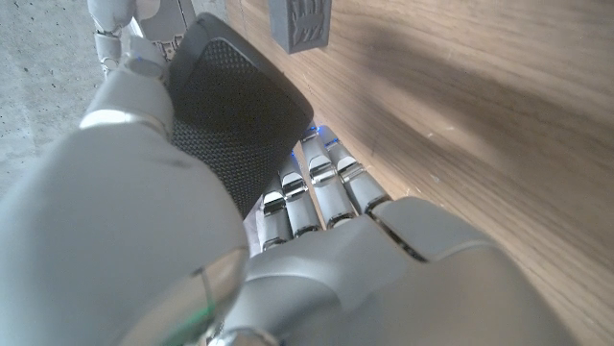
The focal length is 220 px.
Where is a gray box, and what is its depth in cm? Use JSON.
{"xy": [299, 22], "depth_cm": 23.4}
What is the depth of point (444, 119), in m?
0.16
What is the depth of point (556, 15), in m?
0.10
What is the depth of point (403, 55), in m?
0.18
